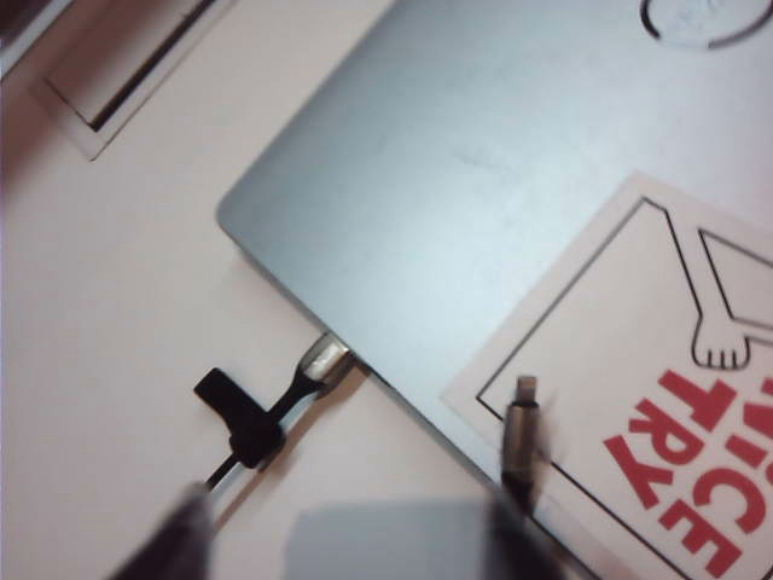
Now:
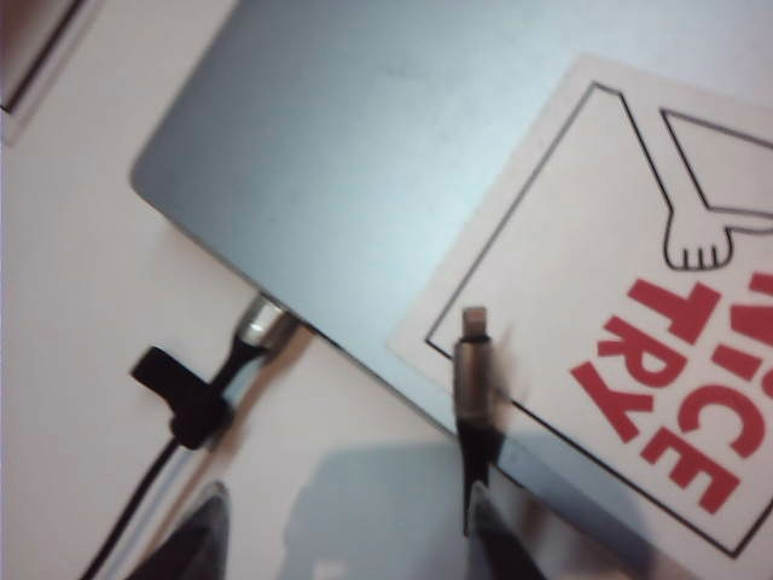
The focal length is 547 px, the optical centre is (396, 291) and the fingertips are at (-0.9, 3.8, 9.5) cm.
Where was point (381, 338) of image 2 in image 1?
[436, 390]
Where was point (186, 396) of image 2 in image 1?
[244, 419]
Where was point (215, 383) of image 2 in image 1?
[273, 411]
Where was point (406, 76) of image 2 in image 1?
[479, 165]
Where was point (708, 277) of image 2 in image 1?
[727, 376]
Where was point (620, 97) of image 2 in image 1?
[665, 213]
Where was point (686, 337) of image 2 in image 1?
[705, 425]
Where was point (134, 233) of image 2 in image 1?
[207, 260]
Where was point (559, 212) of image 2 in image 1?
[604, 302]
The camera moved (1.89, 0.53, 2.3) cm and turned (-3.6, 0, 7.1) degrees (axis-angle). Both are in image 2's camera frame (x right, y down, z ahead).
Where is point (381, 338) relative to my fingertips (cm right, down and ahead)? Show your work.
Same point in image 1: (436, 390)
Lens distortion: small
With the camera's turn undone = (436, 390) rotated by (3.6, 0, -7.1) degrees = (445, 349)
Shift in x = 445 - 381 = 64 px
Pixels from centre = 445 - 396 = 49 px
Depth = (focal length × move right - pixels from centre × move ahead) / shift = (547 × 1.89 - 49 × 2.3) / 64 = (1033.83 - 112.7) / 64 = 921.13 / 64 = 14.4 cm
Right of the camera = (x - centre x) × depth / focal length = (381 - 396) × 14.4 / 547 = -0.4 cm
Down from the camera = (y - centre y) × depth / focal length = (338 - 291) × 14.4 / 547 = 1.2 cm
Offset = (right, down, depth) - fingertips = (-0.4, 1.2, 14.4) - (-0.9, 3.8, 9.5) = (0.5, -2.6, 4.9) cm
Is that point where the fingertips would close? no
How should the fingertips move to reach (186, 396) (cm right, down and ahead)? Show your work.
Same point in image 1: (244, 419)
Lens distortion: small
With the camera's turn undone = (244, 419) rotated by (3.6, 0, -7.1) degrees = (261, 401)
Shift in x = 261 - 186 = 75 px
Pixels from centre = 261 - 396 = -135 px
Depth = (focal length × move right - pixels from centre × move ahead) / shift = (547 × 1.89 - (-135) × 2.3) / 75 = (1033.83 - (-310.5)) / 75 = 1344.33 / 75 = 17.9 cm
Right of the camera = (x - centre x) × depth / focal length = (186 - 396) × 17.9 / 547 = -6.9 cm
Down from the camera = (y - centre y) × depth / focal length = (396 - 291) × 17.9 / 547 = 3.4 cm
Offset = (right, down, depth) - fingertips = (-6.9, 3.4, 17.9) - (-0.9, 3.8, 9.5) = (-6.0, -0.4, 8.4) cm
Is that point where the fingertips would close? no
